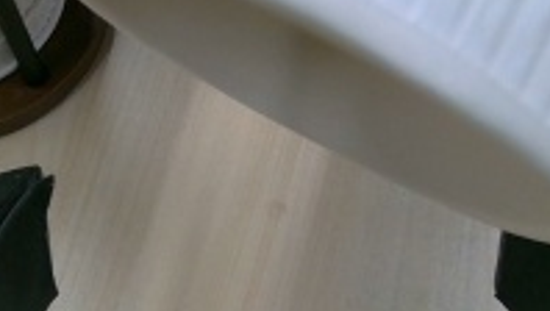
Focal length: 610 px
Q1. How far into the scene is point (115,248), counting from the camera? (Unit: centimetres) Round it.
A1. It's roughly 18 cm from the lens.

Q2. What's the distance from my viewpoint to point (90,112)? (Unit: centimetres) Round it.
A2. About 20 cm.

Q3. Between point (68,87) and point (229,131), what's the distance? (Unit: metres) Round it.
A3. 0.06 m or so.

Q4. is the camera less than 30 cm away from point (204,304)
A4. yes

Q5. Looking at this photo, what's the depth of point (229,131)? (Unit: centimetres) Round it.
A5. 20 cm.

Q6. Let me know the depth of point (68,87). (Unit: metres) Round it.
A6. 0.19 m from the camera.

